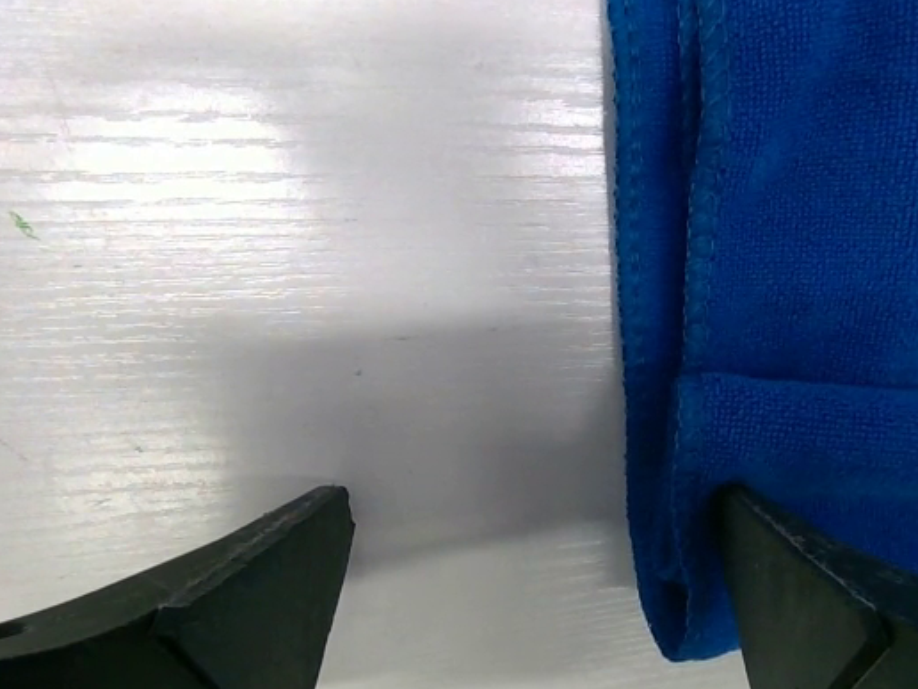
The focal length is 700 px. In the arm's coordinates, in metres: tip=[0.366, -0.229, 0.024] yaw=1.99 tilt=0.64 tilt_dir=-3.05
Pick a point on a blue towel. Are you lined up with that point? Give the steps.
Blue towel: pixel (870, 173)
Where the gripper would land, going straight down: (522, 483)
Gap right in the picture ≈ 0.068 m
Gap up in the picture ≈ 0.066 m
Picture right, in the arm's axes = (cos(yaw), sin(yaw)) = (cos(1.99), sin(1.99)) = (-0.407, 0.913)
Picture up, in the arm's axes = (-sin(yaw), cos(yaw)) = (-0.913, -0.407)
Move = gap right × picture right + gap up × picture up = 0.068 × (-0.407, 0.913) + 0.066 × (-0.913, -0.407) = (-0.088, 0.035) m
New position = tip + move = (0.366, -0.229) + (-0.088, 0.035) = (0.278, -0.194) m
Length of the move = √((-0.088)² + 0.035²) = 0.095 m
Lined up (within 0.02 m)? 0.095 ≥ 0.02, so no
